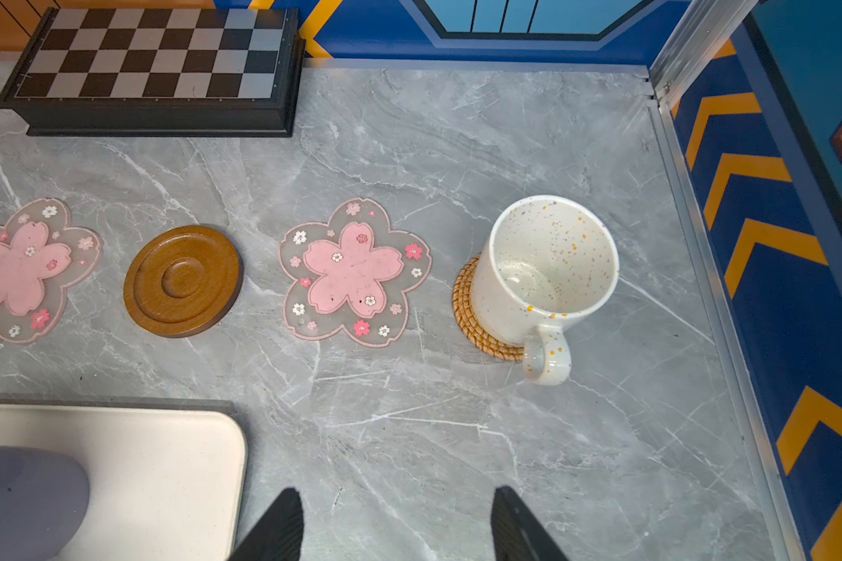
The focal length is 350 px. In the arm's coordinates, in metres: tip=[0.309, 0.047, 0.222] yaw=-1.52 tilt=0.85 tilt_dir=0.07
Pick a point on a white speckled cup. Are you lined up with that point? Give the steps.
White speckled cup: at (548, 273)
Spot straight below the gripper: (398, 472)
Offset right in the image ~ 0.140 m
Offset up in the image ~ 0.157 m
Image right, in the arm's axes = (cos(yaw), sin(yaw)) = (cos(-1.52), sin(-1.52)) = (0.051, -0.999)
Image up, in the arm's axes = (-sin(yaw), cos(yaw)) = (0.999, 0.051)
Move = offset right * image right + offset up * image up = 0.140 * (0.051, -0.999) + 0.157 * (0.999, 0.051) = (0.164, -0.132) m
New position = tip + move = (0.309, 0.047) + (0.164, -0.132) = (0.473, -0.085) m
Length of the move = sqrt(0.164**2 + (-0.132)**2) = 0.211 m
Lined up (within 0.02 m)? 0.211 >= 0.02, so no
